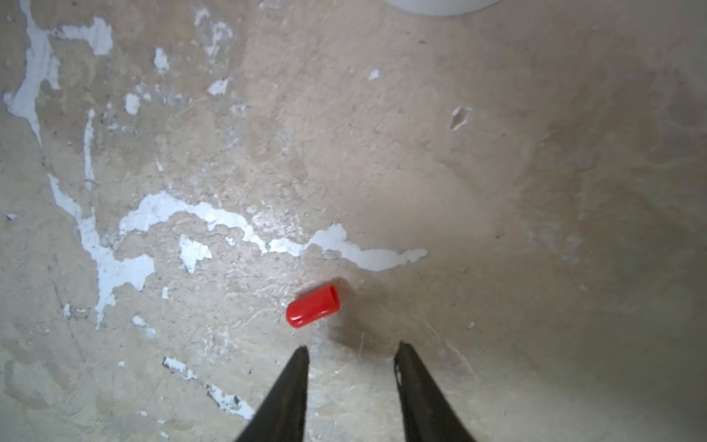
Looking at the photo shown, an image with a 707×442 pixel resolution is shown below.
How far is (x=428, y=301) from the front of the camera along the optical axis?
0.112 metres

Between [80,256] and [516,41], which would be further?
[80,256]

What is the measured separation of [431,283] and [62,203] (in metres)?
0.173

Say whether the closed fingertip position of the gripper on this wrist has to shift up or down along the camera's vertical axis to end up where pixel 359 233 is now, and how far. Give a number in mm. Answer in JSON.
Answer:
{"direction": "up", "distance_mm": 45}

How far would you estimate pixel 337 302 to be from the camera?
109mm

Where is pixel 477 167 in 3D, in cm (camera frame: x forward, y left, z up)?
(10.3, -5.2, 2.0)

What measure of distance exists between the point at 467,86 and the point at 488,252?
6.5 cm

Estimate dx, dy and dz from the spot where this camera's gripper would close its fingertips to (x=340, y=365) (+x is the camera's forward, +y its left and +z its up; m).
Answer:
(0.024, 0.006, -0.014)

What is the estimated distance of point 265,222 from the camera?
111 mm

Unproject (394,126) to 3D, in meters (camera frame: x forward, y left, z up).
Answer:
(0.103, -0.018, 0.036)

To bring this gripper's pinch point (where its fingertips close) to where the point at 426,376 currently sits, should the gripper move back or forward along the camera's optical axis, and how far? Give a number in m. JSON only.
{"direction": "back", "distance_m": 0.018}

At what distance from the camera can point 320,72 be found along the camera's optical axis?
10.1 centimetres

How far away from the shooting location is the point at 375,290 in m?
0.113

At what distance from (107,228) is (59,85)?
0.197 feet

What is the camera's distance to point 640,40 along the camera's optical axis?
94 millimetres

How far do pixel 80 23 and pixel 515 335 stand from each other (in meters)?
0.226

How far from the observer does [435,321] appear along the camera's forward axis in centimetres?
11.3

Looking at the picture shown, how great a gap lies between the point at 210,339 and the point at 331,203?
8.7 centimetres

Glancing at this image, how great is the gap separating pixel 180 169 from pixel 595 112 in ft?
0.570

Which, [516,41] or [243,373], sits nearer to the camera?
[516,41]

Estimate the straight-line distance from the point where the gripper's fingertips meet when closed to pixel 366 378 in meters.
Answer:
0.032

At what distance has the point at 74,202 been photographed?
0.115 metres

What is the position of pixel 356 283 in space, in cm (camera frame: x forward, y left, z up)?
(11.3, -0.2, -2.7)

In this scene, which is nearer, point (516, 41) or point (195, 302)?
point (516, 41)

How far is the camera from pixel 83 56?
105mm
